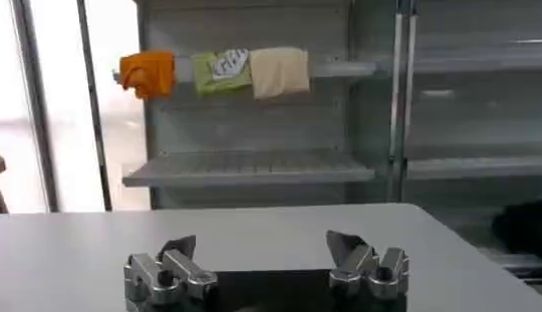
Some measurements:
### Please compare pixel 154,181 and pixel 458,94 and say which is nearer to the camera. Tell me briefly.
Pixel 154,181 sits closer.

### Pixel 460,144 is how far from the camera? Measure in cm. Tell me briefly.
The depth is 157 cm.

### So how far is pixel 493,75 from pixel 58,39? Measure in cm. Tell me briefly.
Around 212 cm.

